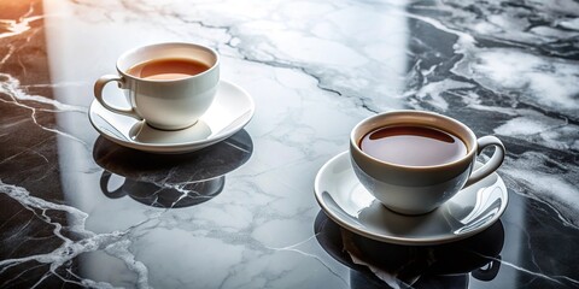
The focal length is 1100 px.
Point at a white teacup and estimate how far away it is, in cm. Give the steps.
Position in the image: (420, 177)
Edges: (352, 165), (502, 160)
Size in the image = √((502 − 352)² + (165 − 160)²) = 150 px
Actual size ≈ 11.3 cm
Distance from the camera = focal length × actual size ÷ size in the image = 1100 × 11.3 ÷ 150 = 82.9 cm
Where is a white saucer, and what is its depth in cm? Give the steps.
Position in the image: (402, 226)
Edges: (317, 200), (498, 217)
Size in the image = √((498 − 317)² + (217 − 200)²) = 182 px
Actual size ≈ 14.2 cm
Distance from the camera = focal length × actual size ÷ size in the image = 1100 × 14.2 ÷ 182 = 85.8 cm
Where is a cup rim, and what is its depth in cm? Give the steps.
Position in the image: (408, 167)
Edges: (350, 135), (477, 145)
Size in the image = √((477 − 350)² + (145 − 135)²) = 127 px
Actual size ≈ 9.7 cm
Distance from the camera = focal length × actual size ÷ size in the image = 1100 × 9.7 ÷ 127 = 84.0 cm
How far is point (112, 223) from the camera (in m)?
0.886
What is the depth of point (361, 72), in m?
1.152
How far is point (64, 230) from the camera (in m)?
0.878
